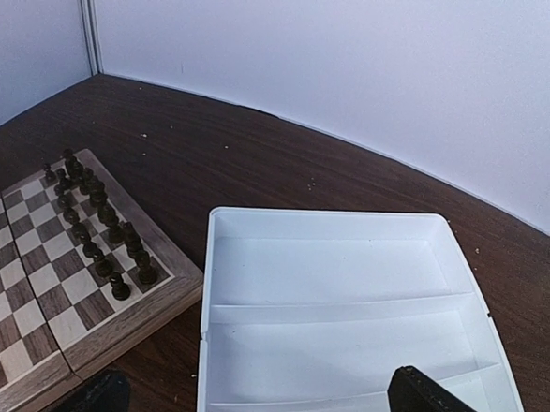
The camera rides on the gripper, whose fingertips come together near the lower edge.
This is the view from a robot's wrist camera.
What forward advance puts the fingertips level with the white tray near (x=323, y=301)?
A: 6.8 in
B: 9.8 in
C: 14.0 in
A
What distance separates the board near (x=22, y=272) from the camera?
A: 6.3 in
B: 10.1 in
B
sideways offset the board near (x=22, y=272) vs gripper
A: left: 9.3 in
B: right: 9.3 in
A
Can you see if the white tray is left of the fingertips?
A: Yes
B: No
B
